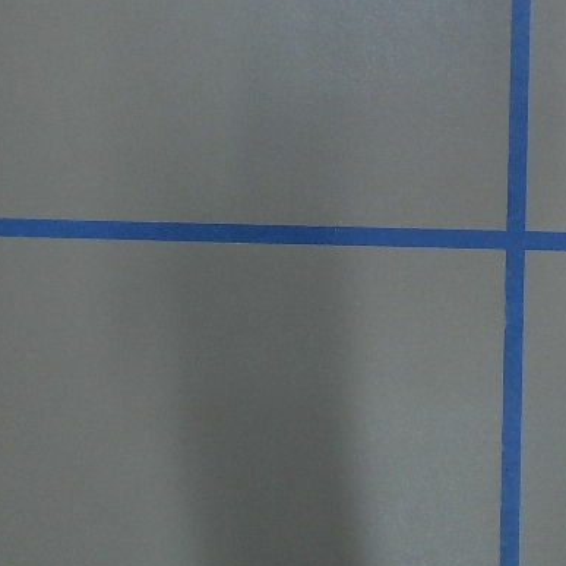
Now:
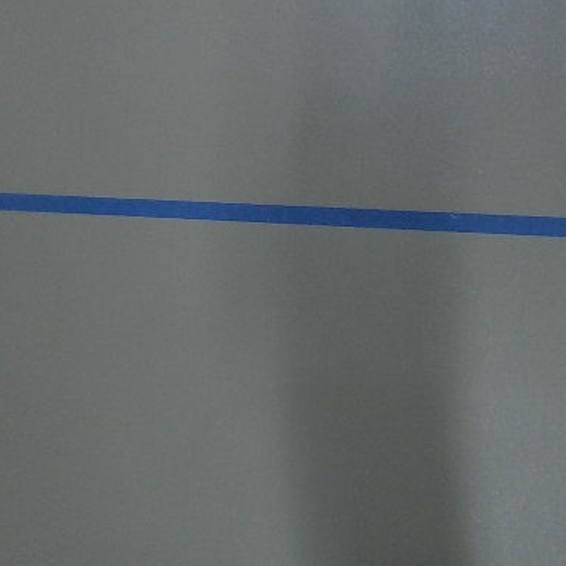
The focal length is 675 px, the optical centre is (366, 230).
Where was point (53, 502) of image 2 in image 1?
out of view
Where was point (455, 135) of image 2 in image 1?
[336, 151]
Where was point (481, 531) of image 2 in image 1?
[371, 538]
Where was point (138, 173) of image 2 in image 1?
[16, 193]
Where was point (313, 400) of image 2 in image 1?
[202, 417]
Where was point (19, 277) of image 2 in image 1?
out of view
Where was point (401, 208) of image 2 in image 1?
[285, 223]
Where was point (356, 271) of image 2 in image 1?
[242, 286]
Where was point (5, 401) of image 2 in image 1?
out of view
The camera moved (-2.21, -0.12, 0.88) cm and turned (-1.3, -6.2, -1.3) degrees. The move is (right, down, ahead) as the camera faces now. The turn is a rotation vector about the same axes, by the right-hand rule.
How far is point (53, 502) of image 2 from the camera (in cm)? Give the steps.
In image 1: out of view, so can't triangulate
Depth by eye ≈ 38.7 cm
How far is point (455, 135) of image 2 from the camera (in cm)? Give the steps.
In image 1: (336, 151)
Lens distortion: small
Without the rotation = (336, 151) rotated by (1.3, 6.2, 1.3) degrees = (411, 135)
Parallax in x = 411 − 455 = -44 px
Pixels from centre = 411 − 366 = 45 px
Depth = (focal length × move right − pixels from centre × move ahead) ÷ parallax = (675 × (-2.21) − 45 × 0.88) ÷ (-44) = (-1491.75 − 39.6) ÷ (-44) = -1531.35 ÷ (-44) = 34.8 cm
